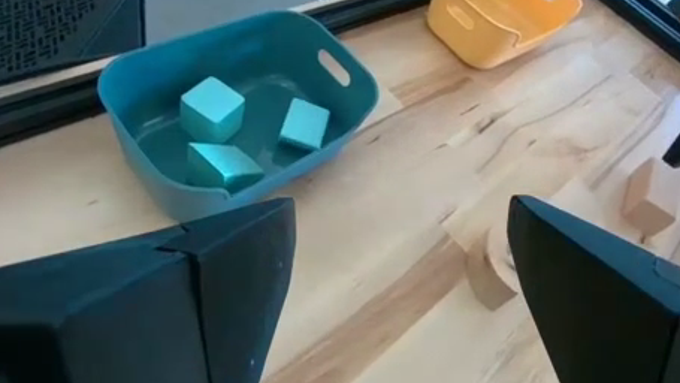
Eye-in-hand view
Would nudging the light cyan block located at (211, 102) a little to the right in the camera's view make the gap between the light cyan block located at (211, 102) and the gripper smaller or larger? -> Smaller
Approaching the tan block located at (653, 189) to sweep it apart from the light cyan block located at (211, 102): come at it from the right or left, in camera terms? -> Left
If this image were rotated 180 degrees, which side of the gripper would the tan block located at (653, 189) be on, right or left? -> Left
